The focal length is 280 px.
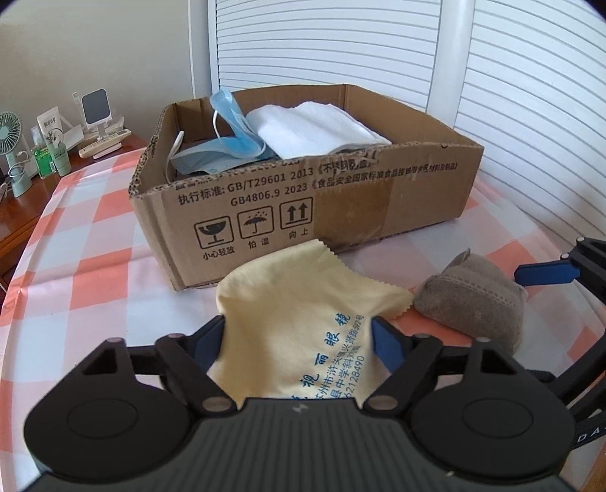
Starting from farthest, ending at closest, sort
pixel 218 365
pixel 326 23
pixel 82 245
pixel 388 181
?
pixel 326 23, pixel 82 245, pixel 388 181, pixel 218 365

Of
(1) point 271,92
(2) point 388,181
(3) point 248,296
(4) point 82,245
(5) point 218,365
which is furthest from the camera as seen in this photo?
(1) point 271,92

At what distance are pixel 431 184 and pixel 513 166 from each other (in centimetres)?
26.9

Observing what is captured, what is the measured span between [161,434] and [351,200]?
15.9 cm

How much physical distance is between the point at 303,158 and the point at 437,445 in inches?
5.38

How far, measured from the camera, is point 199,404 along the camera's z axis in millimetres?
58

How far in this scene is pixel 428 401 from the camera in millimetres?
55

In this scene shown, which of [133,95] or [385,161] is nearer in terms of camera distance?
[385,161]

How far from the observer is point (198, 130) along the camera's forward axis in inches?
12.92

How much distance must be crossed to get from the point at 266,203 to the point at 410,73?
1.423 ft

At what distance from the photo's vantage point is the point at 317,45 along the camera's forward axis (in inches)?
19.17

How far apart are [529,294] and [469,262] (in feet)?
0.262

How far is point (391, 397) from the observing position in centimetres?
6.0

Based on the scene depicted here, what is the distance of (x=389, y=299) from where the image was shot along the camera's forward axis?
156 millimetres

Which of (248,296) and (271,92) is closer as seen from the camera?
(248,296)

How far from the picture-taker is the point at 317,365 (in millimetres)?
131

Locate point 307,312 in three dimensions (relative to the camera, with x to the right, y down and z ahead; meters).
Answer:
(0.004, 0.031, 0.148)

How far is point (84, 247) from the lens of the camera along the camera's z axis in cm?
20.7

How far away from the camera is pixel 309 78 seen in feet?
1.821

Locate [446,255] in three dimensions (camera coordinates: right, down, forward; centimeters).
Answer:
(11.8, 0.1, 20.4)

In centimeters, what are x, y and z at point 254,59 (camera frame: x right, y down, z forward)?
(-12.4, -54.0, 63.8)

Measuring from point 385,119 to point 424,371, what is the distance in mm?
314

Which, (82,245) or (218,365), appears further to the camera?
(82,245)
